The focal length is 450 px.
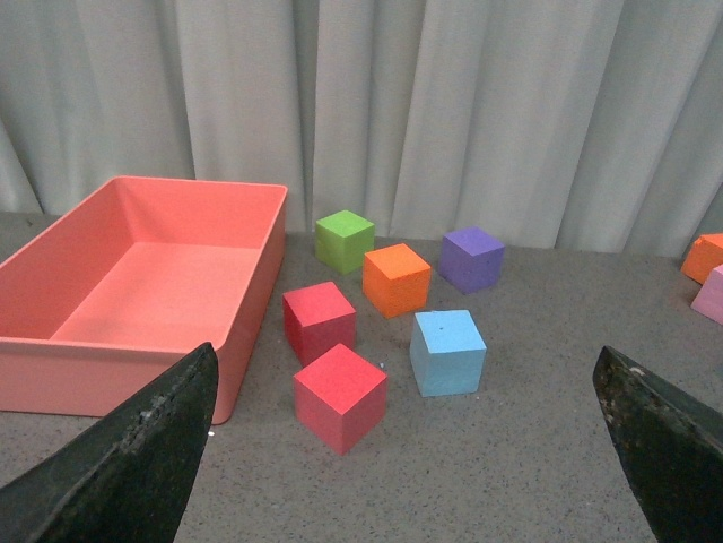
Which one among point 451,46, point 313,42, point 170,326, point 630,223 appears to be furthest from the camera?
point 630,223

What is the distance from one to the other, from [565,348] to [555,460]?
0.164 meters

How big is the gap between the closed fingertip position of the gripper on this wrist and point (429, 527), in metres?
0.298

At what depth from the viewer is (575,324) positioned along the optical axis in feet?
1.851

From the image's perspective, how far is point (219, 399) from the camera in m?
0.388

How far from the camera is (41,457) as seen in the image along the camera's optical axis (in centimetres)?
37.2

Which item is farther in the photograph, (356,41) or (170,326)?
(356,41)

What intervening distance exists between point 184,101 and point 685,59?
664 millimetres

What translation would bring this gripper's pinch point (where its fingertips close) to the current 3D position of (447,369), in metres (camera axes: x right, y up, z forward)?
(0.073, -0.069, 0.332)

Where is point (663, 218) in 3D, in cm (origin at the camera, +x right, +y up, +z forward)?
(47.8, 9.3, 70.6)

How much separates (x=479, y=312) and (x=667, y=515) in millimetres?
505

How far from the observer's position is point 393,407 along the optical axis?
437 millimetres

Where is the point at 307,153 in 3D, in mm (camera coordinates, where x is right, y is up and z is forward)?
(-79, 187, 675)

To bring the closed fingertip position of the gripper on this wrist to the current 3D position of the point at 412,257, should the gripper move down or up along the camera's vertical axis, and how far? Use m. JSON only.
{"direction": "up", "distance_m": 0.044}

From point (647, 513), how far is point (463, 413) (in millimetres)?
367

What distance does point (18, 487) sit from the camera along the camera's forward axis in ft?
0.197

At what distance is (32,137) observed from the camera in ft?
2.221

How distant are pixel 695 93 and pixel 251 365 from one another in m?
0.676

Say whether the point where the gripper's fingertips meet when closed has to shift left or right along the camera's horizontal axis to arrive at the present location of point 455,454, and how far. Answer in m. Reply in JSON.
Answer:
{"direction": "right", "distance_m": 0.074}

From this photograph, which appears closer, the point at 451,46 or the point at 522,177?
the point at 451,46

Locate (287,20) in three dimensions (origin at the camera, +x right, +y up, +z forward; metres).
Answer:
(-0.092, 0.323, 0.562)

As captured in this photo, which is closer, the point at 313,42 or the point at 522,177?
the point at 313,42

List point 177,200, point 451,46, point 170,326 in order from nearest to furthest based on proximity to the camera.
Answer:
point 170,326
point 451,46
point 177,200

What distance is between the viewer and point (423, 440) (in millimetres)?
407

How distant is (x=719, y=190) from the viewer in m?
0.678

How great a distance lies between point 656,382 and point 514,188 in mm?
625

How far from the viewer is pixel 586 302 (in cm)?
60.7
